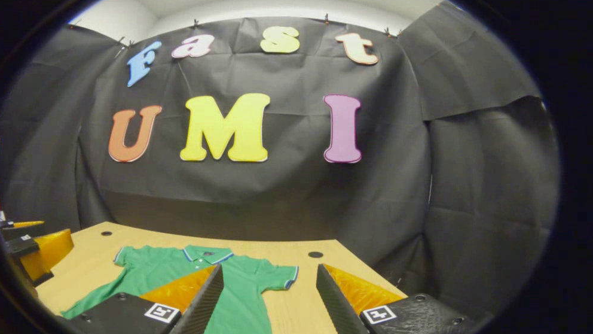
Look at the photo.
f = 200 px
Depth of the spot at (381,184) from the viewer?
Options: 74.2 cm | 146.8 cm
74.2 cm
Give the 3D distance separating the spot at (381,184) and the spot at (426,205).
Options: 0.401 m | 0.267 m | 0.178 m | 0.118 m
0.267 m
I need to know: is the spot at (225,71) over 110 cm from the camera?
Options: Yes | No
No
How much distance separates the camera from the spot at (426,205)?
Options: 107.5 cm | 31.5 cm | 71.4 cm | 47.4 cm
71.4 cm
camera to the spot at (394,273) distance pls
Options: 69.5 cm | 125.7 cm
69.5 cm
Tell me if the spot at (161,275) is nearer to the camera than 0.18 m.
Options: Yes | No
No
